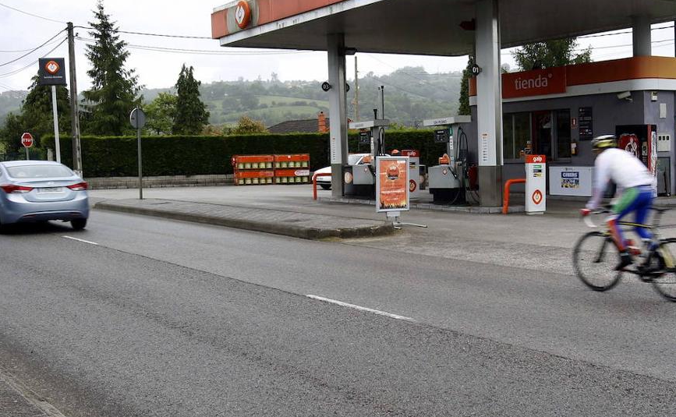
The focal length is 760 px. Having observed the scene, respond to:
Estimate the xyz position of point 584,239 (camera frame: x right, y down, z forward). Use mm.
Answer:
(2942, 370, 9109)

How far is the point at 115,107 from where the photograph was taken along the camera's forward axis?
72.1m

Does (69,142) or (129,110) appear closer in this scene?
(69,142)

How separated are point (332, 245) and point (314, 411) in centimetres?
882

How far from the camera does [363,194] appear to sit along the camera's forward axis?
971 inches

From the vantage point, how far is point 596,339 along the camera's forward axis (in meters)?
6.61

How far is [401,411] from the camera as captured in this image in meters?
4.88

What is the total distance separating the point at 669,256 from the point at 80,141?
34.0m

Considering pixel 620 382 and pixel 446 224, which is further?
pixel 446 224

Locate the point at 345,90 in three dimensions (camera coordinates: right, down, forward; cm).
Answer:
(26, -386, 2475)

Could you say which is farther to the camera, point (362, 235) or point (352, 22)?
point (352, 22)

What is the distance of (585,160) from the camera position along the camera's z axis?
887 inches

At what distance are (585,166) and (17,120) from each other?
217ft

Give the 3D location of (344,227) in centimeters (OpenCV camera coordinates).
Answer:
(12, 38, 1509)

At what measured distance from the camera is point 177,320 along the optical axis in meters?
7.61

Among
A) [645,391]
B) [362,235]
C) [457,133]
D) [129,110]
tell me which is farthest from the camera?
[129,110]

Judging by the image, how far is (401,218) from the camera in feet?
60.6

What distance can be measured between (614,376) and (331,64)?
67.0ft

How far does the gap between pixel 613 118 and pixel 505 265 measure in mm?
12466

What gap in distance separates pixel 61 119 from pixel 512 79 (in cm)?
6361

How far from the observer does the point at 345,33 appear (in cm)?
2454

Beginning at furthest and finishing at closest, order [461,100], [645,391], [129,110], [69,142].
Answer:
[129,110], [461,100], [69,142], [645,391]

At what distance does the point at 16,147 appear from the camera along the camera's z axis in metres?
75.2
